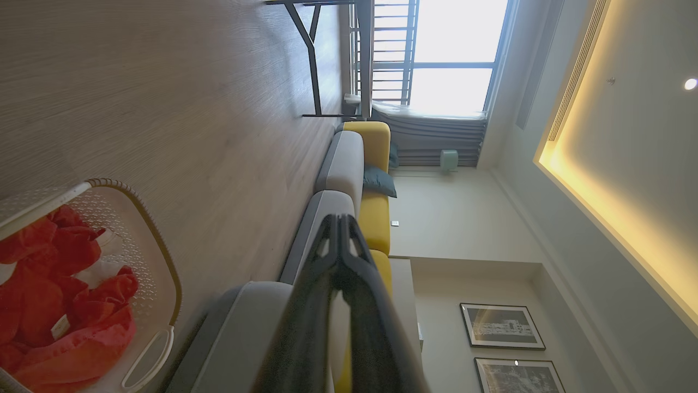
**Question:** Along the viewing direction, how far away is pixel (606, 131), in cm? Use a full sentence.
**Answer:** The estimated depth of pixel (606, 131) from the camera is 205.8 cm.

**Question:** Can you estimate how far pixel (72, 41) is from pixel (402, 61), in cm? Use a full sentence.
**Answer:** Between pixel (402, 61) and pixel (72, 41), the distance is 356.3 cm.

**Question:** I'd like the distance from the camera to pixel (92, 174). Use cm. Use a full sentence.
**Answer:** The distance from the camera to pixel (92, 174) is 46.8 cm.

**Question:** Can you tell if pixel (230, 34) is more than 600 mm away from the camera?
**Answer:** Yes

